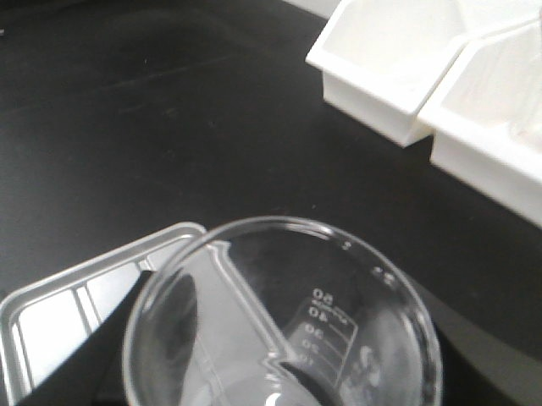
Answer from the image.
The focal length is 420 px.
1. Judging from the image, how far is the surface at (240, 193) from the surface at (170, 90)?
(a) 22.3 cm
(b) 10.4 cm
(a) 22.3 cm
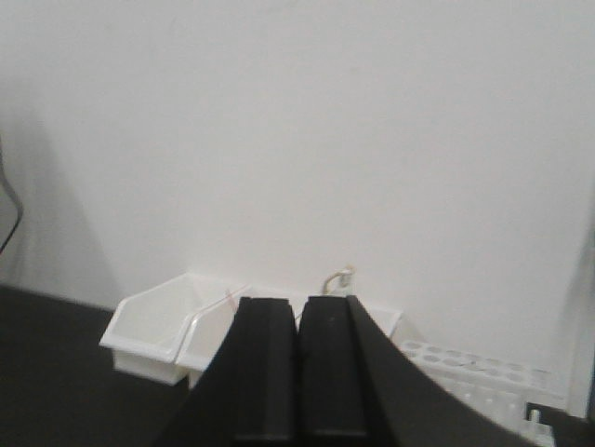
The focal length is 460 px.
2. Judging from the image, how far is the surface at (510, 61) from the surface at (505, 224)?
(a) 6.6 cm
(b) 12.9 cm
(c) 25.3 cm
(c) 25.3 cm
